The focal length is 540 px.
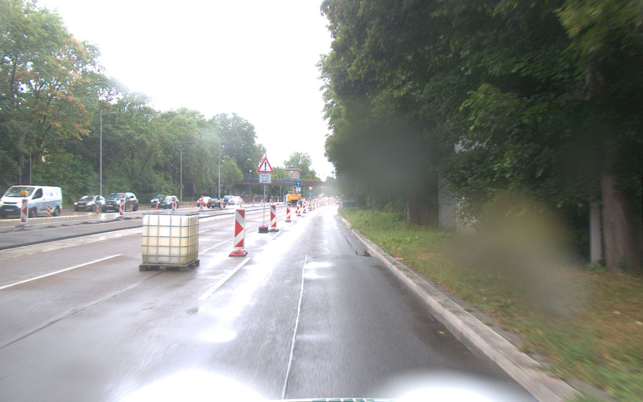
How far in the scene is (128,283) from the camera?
979 centimetres

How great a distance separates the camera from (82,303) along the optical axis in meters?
7.98

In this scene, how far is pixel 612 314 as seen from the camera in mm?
6613

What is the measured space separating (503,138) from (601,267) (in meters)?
3.18

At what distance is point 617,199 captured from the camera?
958 centimetres

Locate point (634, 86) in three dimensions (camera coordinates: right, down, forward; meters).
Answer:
(4.93, -1.69, 8.68)

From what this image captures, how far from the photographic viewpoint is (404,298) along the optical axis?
28.2ft

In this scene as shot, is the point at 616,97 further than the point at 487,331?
Yes

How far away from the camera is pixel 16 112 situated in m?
41.2

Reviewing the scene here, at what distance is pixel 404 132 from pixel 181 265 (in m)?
13.7

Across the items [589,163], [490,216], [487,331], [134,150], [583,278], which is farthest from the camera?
[134,150]

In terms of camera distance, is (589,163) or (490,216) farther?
(490,216)

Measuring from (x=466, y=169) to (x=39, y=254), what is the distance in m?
11.1

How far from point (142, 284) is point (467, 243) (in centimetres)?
859

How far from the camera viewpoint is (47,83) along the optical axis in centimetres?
3962

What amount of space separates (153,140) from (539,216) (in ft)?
219

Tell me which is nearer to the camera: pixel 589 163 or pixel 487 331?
pixel 487 331

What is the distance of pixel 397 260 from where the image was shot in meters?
12.4

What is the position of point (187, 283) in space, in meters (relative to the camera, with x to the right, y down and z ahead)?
(-2.66, 1.55, 10.29)

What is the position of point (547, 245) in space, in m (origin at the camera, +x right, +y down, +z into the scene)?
(4.72, 0.98, 11.60)

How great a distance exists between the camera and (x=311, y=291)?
919 cm

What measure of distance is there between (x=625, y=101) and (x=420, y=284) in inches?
195

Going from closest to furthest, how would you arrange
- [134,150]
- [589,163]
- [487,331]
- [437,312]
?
1. [487,331]
2. [437,312]
3. [589,163]
4. [134,150]
